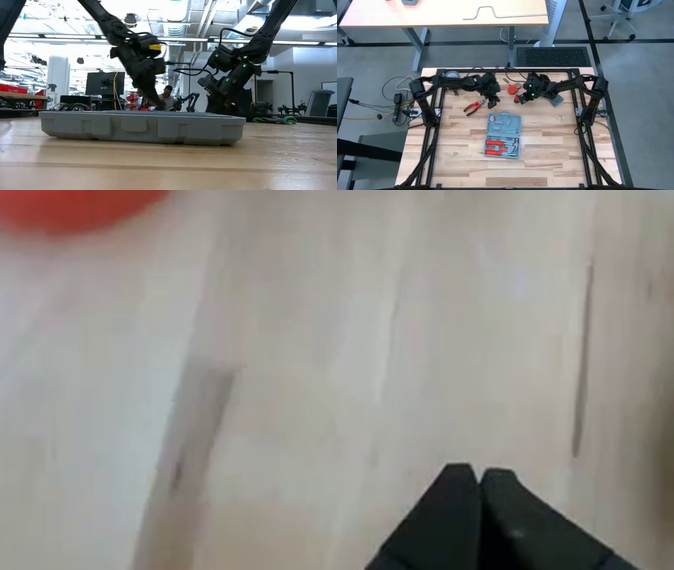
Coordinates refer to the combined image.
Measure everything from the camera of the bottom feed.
Query: Could you estimate how far point (304, 254) is from the camera? In cm, please. Just the number.
Result: 16.3
Query: Tell me the distance between point (409, 338) and point (304, 254). In cm, please. Just the number.
Result: 3.2
Query: Along the viewing direction, how far away is point (409, 338)? In cm, please. Just the number.
Result: 16.1
Query: Looking at this photo, what's the depth of point (498, 243)? In cm, please. Just the number.
Result: 17.2
Query: Point (168, 354) to point (195, 489), how far? In cm, please. Just the number.
Result: 3.0
Query: Farther one, point (195, 489) or point (452, 226)?
Result: point (452, 226)
Query: Find the distance between point (168, 354) and the camera. In cm, please. Just the number.
Result: 15.2
